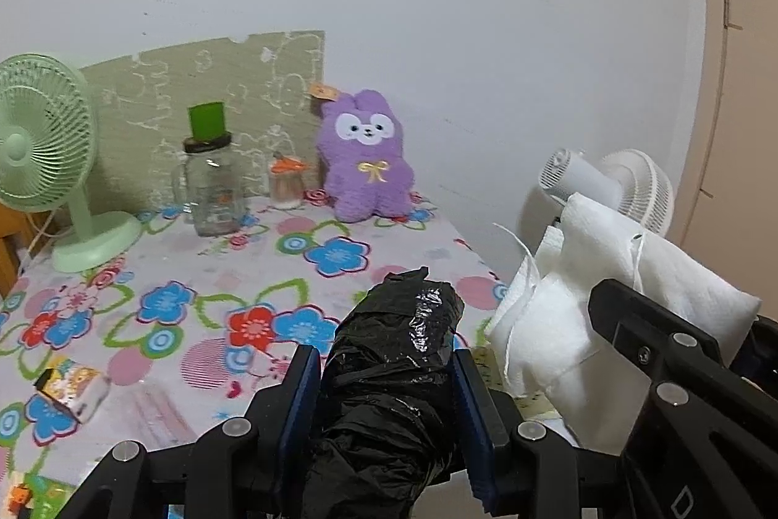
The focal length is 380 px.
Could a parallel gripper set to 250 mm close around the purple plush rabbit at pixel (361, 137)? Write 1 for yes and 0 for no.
1
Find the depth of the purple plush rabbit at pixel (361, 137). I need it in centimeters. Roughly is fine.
55
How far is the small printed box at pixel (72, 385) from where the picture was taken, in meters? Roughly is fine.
0.24
